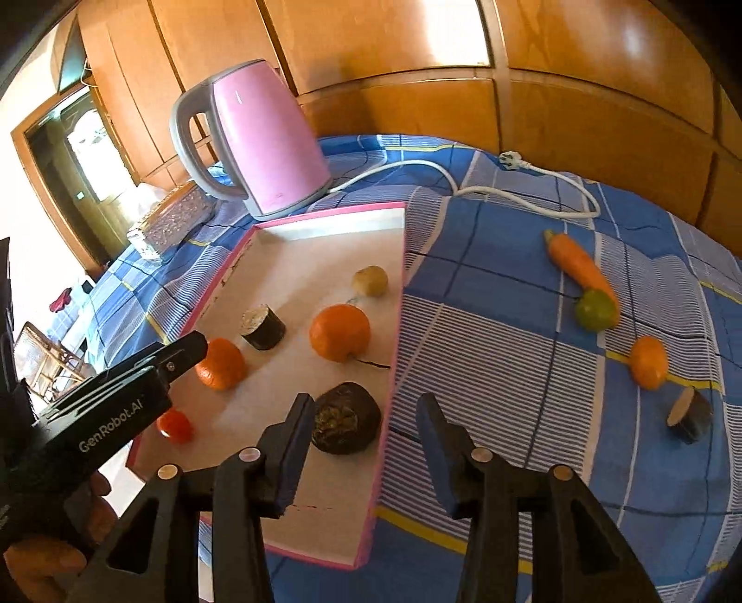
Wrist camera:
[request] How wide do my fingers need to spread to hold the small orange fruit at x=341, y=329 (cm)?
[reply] around 4.0 centimetres
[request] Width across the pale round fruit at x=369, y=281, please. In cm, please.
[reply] around 2.8 centimetres
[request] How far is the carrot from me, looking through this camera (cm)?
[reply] around 19.9 centimetres
